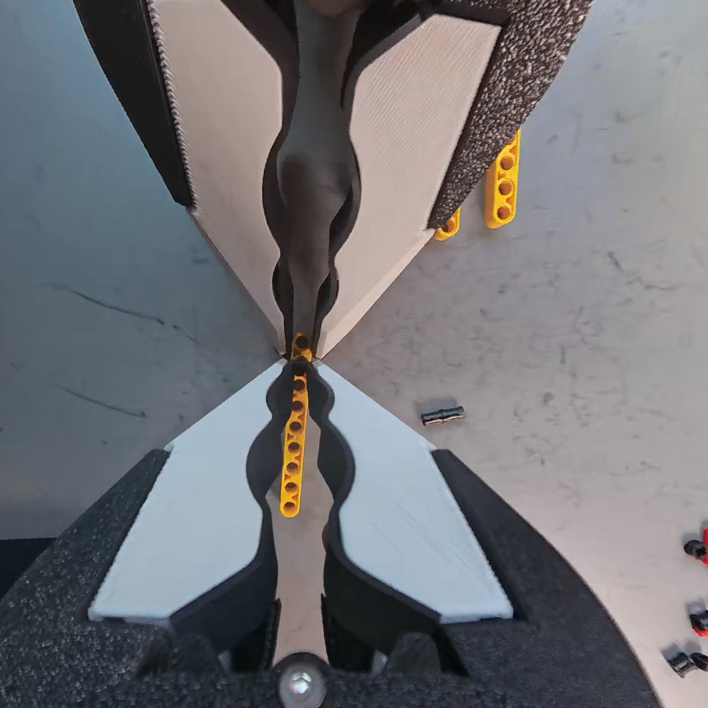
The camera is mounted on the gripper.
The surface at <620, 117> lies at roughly 17.8 cm from the camera.
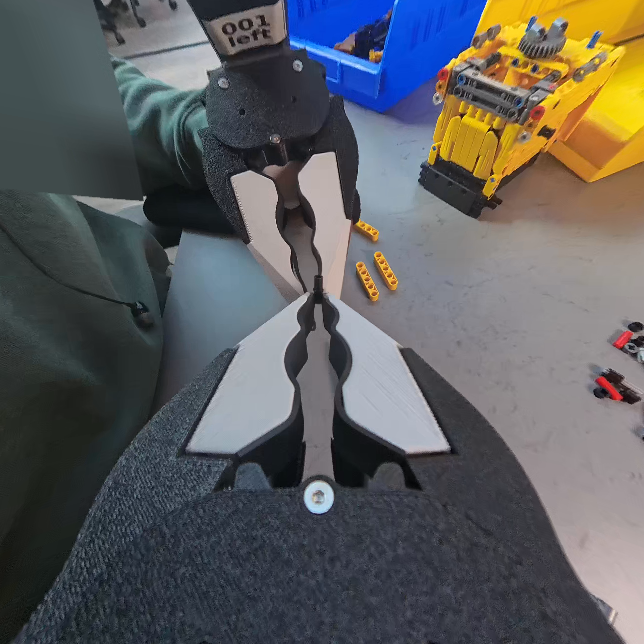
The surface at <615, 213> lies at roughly 24.7 cm from the camera.
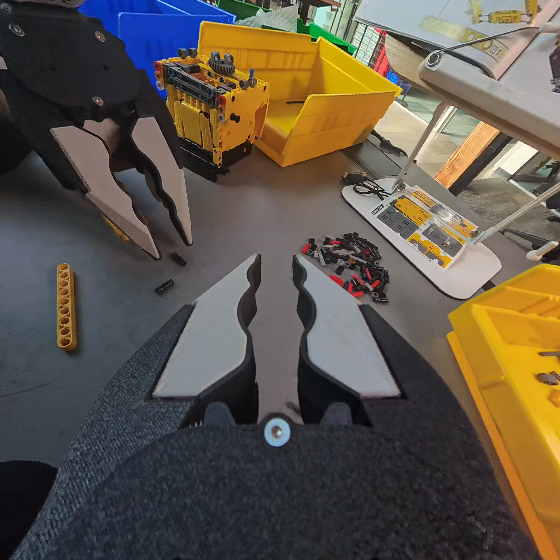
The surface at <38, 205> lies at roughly 21.8 cm from the camera.
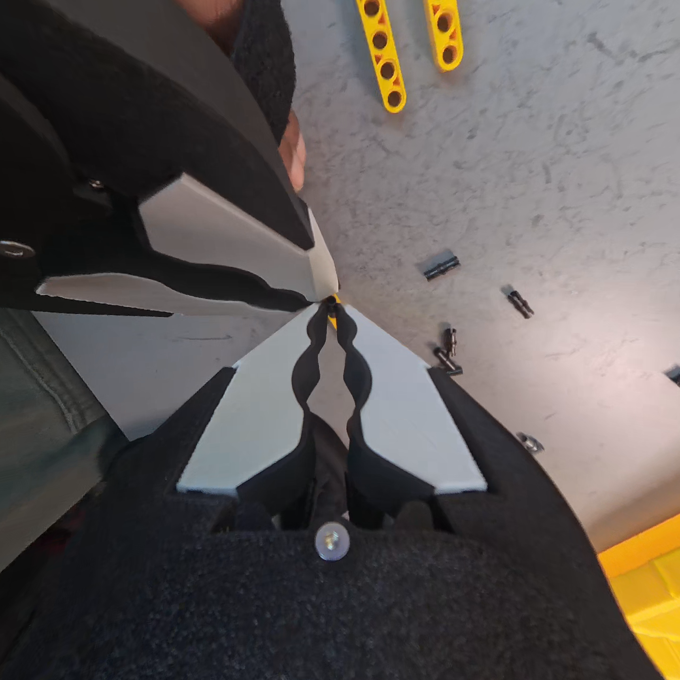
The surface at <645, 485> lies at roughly 24.0 cm from the camera.
